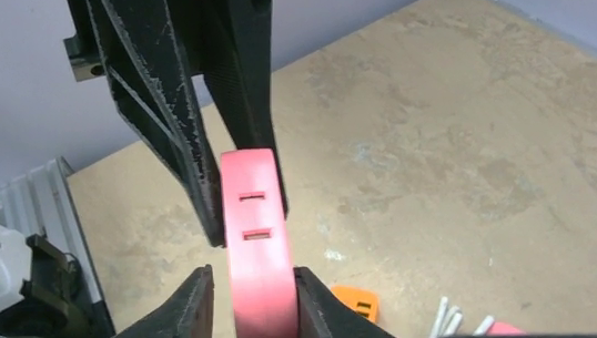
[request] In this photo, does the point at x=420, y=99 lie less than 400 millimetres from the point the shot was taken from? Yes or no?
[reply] No.
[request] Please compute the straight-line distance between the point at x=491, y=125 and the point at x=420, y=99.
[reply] 98 millimetres.
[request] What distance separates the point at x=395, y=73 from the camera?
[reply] 710 millimetres.
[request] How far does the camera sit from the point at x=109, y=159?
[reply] 680 millimetres.
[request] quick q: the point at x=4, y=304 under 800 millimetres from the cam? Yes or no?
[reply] Yes.
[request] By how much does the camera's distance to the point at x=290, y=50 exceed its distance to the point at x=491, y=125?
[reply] 155 millimetres.
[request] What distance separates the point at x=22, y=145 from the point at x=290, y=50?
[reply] 425 millimetres.
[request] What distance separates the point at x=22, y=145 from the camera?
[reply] 647 millimetres.
